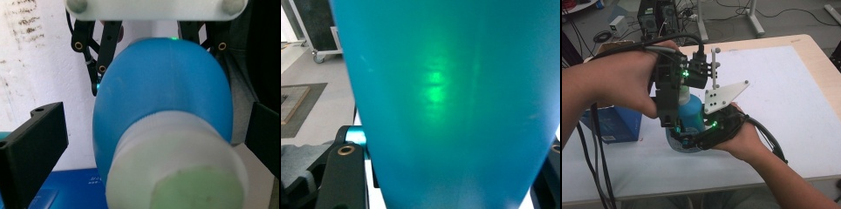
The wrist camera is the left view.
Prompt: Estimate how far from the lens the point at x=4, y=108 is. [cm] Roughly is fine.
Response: 28 cm

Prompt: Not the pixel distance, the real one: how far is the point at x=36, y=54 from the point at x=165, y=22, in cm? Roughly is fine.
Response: 18 cm

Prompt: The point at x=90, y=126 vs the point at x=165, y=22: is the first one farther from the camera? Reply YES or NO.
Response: YES

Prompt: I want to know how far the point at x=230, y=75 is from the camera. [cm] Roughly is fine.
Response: 38 cm

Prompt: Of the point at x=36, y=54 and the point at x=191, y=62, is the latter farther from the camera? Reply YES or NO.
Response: NO

